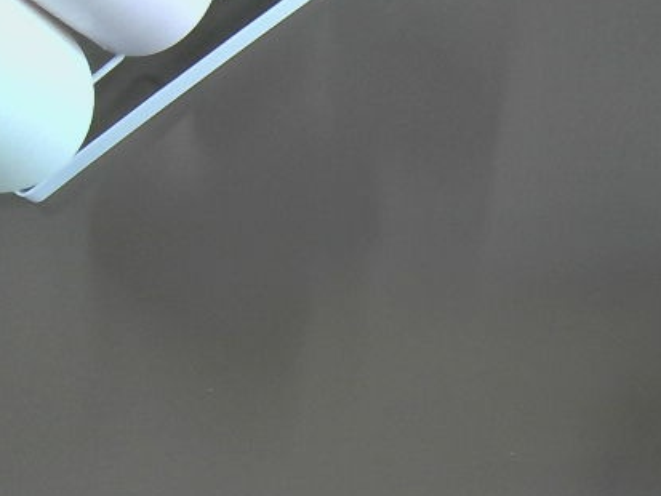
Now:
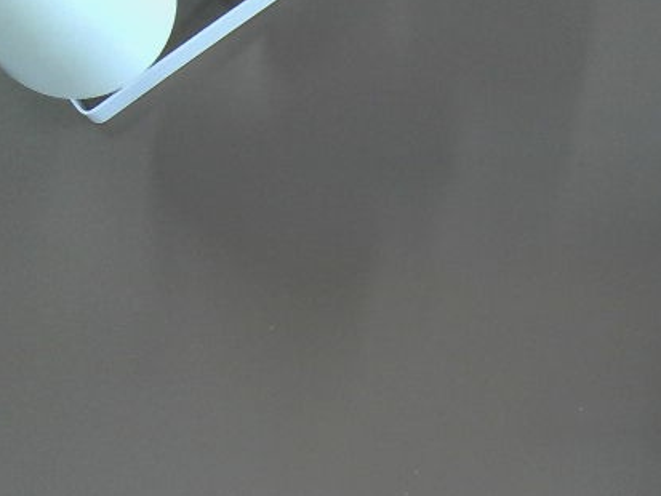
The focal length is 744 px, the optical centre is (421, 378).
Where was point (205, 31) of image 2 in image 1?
[135, 111]
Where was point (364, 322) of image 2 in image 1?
[299, 380]
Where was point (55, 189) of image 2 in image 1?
out of view
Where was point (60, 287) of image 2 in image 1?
[4, 360]
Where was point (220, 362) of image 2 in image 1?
[161, 425]
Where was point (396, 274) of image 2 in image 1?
[328, 333]
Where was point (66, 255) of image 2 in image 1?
[9, 329]
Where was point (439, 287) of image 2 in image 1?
[370, 343]
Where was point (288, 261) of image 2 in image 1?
[224, 325]
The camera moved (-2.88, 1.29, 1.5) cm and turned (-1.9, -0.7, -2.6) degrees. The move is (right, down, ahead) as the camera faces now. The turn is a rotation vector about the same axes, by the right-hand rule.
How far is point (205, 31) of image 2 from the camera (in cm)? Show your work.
Same point in image 1: (135, 111)
Lens distortion: small
Without the rotation = (135, 111) rotated by (1.9, 0.7, 2.6) degrees = (155, 71)
Shift in x = 155 − 205 = -50 px
Pixels from centre = 155 − 421 = -266 px
Depth = (focal length × move right − pixels from centre × move ahead) / shift = (744 × (-2.88) − (-266) × 1.5) / (-50) = (-2142.72 − (-399)) / (-50) = -1743.72 / (-50) = 34.9 cm
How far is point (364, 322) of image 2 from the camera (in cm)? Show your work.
Same point in image 1: (299, 380)
Lens distortion: small
Without the rotation = (299, 380) rotated by (1.9, 0.7, 2.6) degrees = (309, 350)
Shift in x = 309 − 364 = -55 px
Pixels from centre = 309 − 421 = -112 px
Depth = (focal length × move right − pixels from centre × move ahead) / shift = (744 × (-2.88) − (-112) × 1.5) / (-55) = (-2142.72 − (-168)) / (-55) = -1974.72 / (-55) = 35.9 cm
